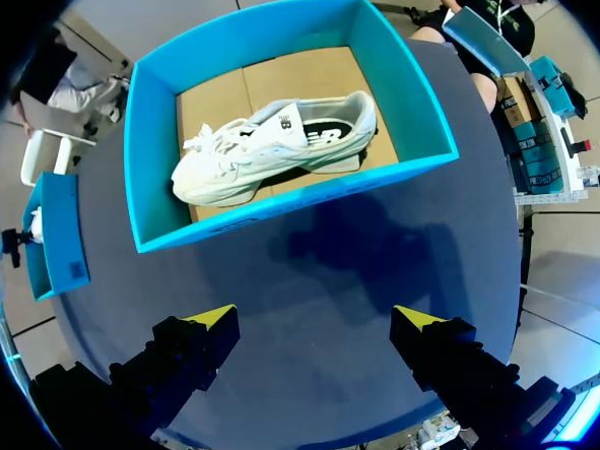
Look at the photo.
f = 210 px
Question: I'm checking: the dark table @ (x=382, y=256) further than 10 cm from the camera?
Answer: yep

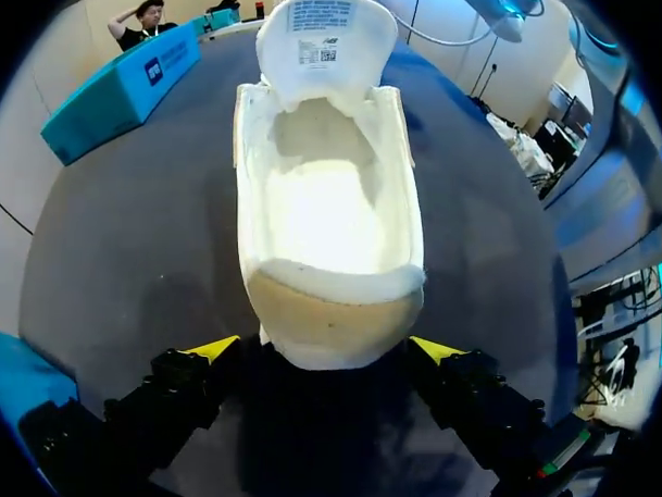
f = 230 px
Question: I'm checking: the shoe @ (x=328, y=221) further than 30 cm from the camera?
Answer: nope

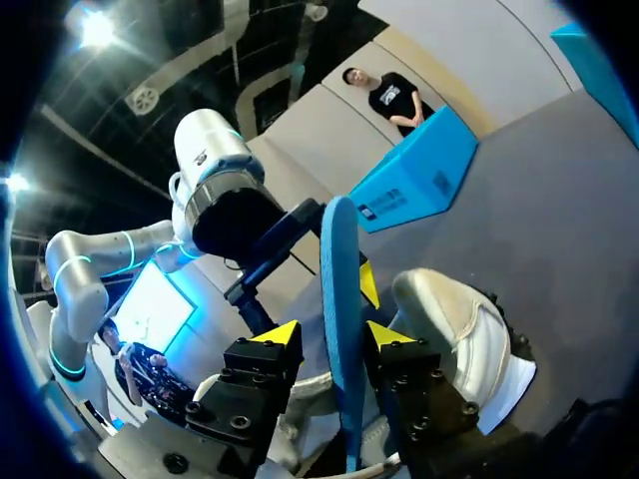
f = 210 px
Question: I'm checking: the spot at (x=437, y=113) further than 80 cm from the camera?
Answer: nope

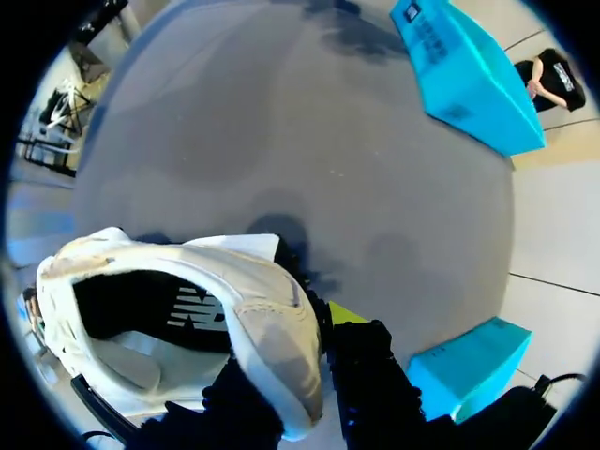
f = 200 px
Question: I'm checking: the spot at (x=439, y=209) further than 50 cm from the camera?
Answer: nope

